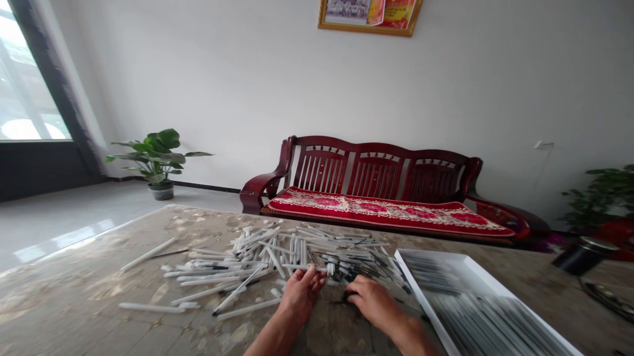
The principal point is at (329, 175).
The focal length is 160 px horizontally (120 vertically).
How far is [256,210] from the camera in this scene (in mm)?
961

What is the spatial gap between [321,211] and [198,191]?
1.684 meters

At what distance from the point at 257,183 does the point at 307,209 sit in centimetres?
37.6

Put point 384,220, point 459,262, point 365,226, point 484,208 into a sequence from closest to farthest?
point 459,262
point 365,226
point 384,220
point 484,208

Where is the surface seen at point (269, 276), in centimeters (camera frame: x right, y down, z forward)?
(-15.4, 34.5, 40.0)

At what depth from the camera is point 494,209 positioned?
1137 mm

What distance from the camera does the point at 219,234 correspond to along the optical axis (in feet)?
1.752

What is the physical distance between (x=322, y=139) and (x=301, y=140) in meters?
0.195

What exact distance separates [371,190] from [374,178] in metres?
0.145

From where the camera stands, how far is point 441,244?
0.625m

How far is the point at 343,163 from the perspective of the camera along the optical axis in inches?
55.13

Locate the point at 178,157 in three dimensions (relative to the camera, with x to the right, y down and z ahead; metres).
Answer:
(-1.174, -0.188, 1.211)

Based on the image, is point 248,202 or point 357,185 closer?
point 248,202

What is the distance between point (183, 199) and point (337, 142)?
1.724 m

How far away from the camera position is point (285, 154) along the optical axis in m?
1.346

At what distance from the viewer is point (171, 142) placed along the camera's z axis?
1370 mm

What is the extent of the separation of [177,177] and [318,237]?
5.784 feet

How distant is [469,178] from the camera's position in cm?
136.3

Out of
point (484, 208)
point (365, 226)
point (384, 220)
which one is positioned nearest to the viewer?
point (365, 226)

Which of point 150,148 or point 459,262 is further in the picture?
point 150,148

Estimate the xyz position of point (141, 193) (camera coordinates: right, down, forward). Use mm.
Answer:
(-1747, 220, 1449)

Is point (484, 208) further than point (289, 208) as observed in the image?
Yes

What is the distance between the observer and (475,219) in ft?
3.818
